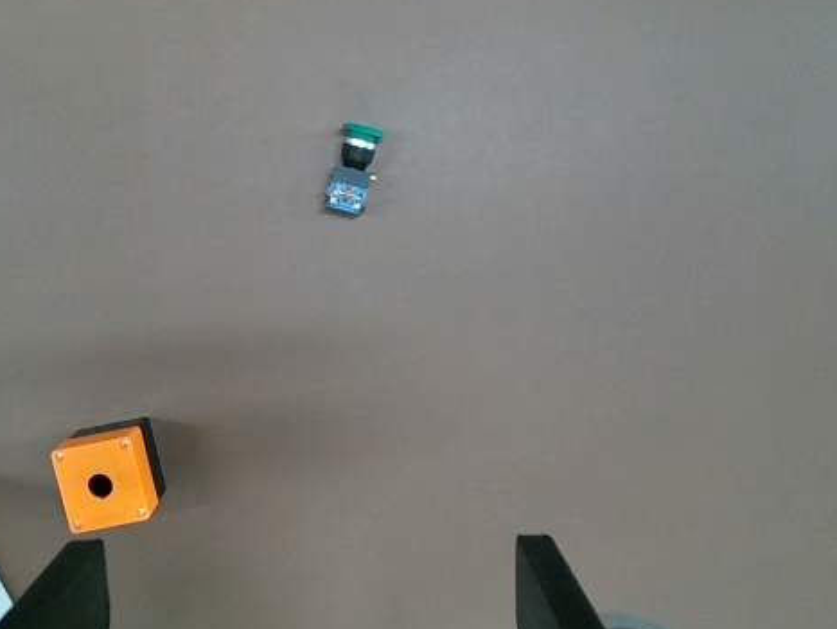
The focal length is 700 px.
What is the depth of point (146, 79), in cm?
63.2
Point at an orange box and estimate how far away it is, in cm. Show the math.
Position in the image: (108, 471)
Edge pixels: (97, 428), (121, 524)
Size in pixels = √((121 - 97)² + (524 - 428)²) = 99 px
Real size ≈ 8.8 cm
Depth = focal length · real size / size in pixels = 700 · 8.8 / 99 = 62.2 cm
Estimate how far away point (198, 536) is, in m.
0.686
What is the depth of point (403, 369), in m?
0.671
